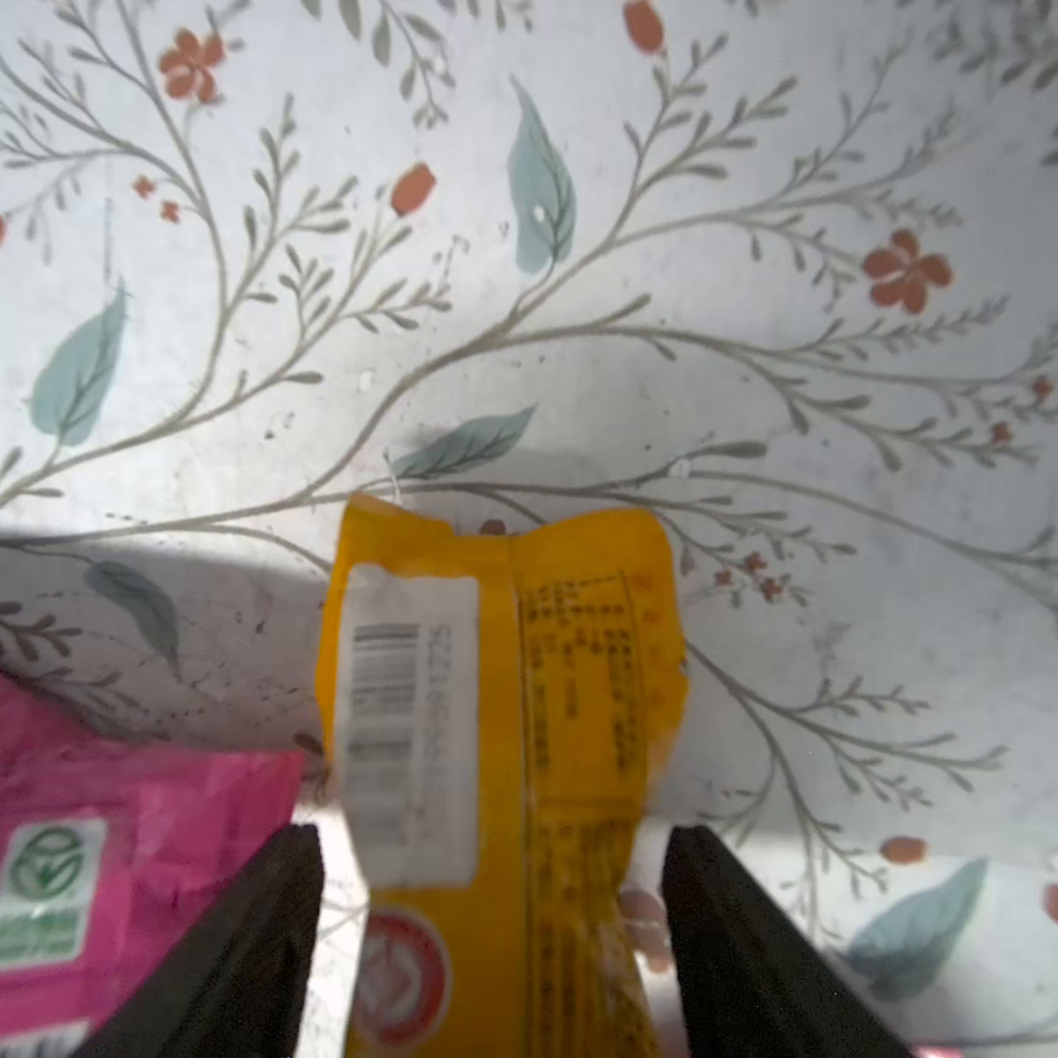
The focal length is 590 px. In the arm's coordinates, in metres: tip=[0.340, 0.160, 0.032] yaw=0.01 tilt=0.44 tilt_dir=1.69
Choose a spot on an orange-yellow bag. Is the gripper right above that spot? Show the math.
Orange-yellow bag: at (516, 957)
Spot straight below the gripper: (503, 857)
Gap right in the image: about 0.003 m
Gap up in the image: about 0.000 m
Image right, in the arm's axes = (cos(yaw), sin(yaw)) = (cos(0.01), sin(0.01)) = (1.000, 0.010)
Image up, in the arm's axes = (-sin(yaw), cos(yaw)) = (-0.010, 1.000)
Move = gap right * image right + gap up * image up = 0.003 * (1.000, 0.010) + 0.000 * (-0.010, 1.000) = (0.003, 0.000) m
Goal = tip + move = (0.340, 0.160) + (0.003, 0.000) = (0.343, 0.160) m
Length of the move = sqrt(0.003^2 + 0.000^2) = 0.003 m
Lined up (within 0.02 m)? 0.003 < 0.02, so yes
